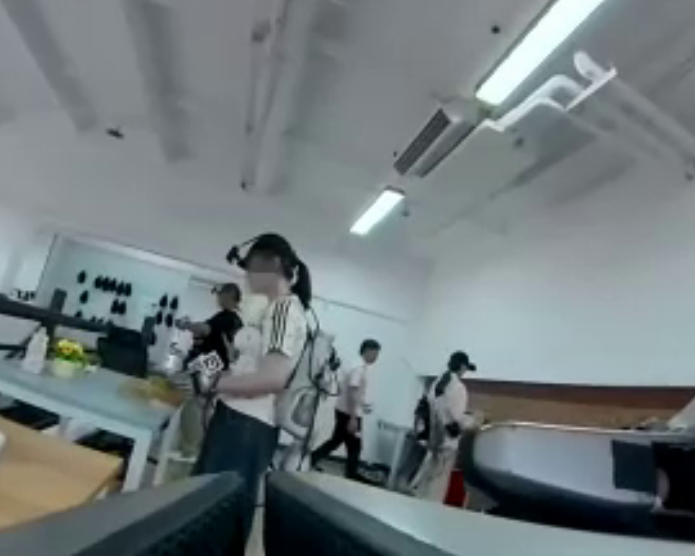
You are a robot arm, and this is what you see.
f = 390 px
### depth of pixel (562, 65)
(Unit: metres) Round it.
~2.1 meters

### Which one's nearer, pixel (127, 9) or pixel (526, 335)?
pixel (127, 9)

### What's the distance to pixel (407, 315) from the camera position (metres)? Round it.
~5.6 meters

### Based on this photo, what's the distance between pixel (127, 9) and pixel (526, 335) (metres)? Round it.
~4.5 meters

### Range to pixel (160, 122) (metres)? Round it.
~4.0 meters

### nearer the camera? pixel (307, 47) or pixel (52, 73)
pixel (307, 47)

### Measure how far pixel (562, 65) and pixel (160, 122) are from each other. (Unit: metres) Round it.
~4.0 meters

